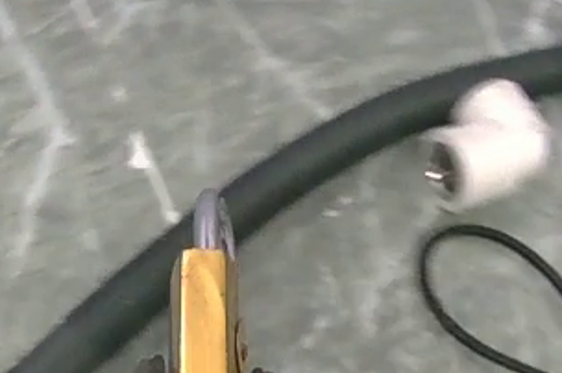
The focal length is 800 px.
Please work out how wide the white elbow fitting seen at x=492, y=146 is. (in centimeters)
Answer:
about 6.0 centimeters
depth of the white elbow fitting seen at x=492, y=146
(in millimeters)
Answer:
about 352 millimeters
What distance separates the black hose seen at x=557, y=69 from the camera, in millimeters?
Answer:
about 400 millimeters
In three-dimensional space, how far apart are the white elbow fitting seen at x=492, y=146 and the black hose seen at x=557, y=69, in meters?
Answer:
about 0.083 meters
